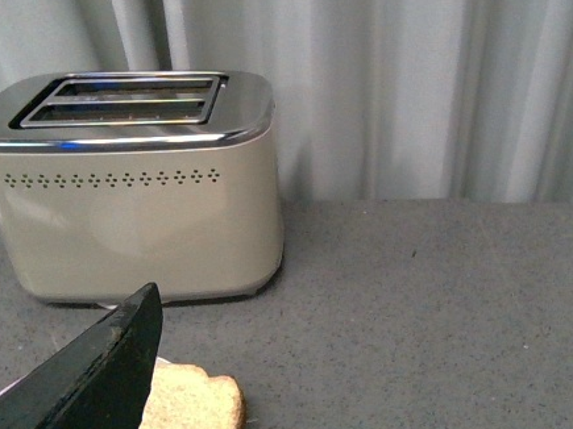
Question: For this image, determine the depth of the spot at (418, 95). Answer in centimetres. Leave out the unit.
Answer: 58.3

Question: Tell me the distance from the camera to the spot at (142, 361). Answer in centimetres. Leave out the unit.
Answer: 9.3

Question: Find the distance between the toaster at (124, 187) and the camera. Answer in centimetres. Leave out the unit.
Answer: 42.5

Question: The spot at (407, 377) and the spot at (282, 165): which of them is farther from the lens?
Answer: spot at (282, 165)

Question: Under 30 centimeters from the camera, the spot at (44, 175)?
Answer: no

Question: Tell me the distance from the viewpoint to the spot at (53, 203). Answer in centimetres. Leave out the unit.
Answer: 43.6

